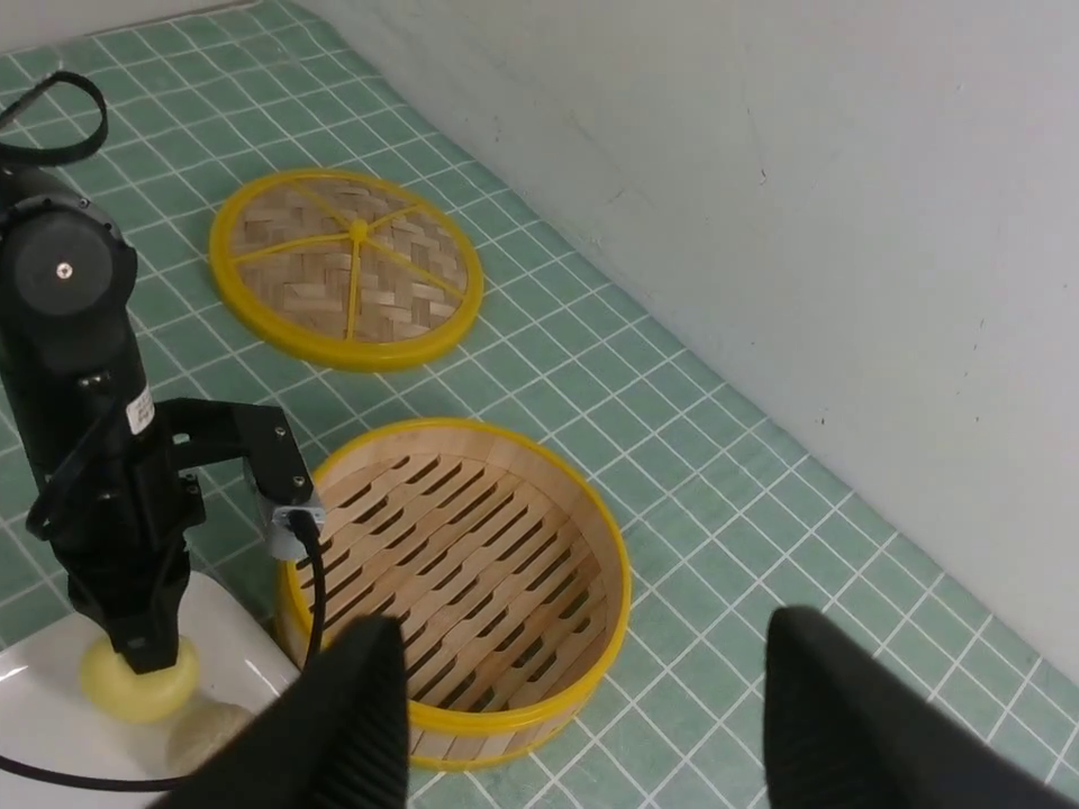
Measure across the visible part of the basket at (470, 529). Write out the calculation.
Physical span: about 23.4 cm
Opposite edges: (465, 421), (487, 764)
Apparent span = sqrt((487 - 465)^2 + (764 - 421)^2) = 344 px
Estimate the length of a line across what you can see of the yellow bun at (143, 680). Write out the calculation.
Physical span: about 6.0 cm
Opposite edges: (80, 679), (197, 681)
Apparent span = sqrt((197 - 80)^2 + (681 - 679)^2) = 117 px
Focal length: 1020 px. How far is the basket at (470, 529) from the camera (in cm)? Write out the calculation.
Depth = focal length * physical span / apparent span = 1020 * 23.4 / 344 = 69.4 cm
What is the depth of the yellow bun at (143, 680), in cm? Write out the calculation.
Depth = focal length * physical span / apparent span = 1020 * 6.0 / 117 = 52.3 cm
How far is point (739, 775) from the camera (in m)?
0.68
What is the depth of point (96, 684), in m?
0.54
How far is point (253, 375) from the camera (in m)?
0.78
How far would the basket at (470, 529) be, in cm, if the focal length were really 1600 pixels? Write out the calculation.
Depth = focal length * physical span / apparent span = 1600 * 23.4 / 344 = 108.8 cm
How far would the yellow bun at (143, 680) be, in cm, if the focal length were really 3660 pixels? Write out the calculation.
Depth = focal length * physical span / apparent span = 3660 * 6.0 / 117 = 187.7 cm
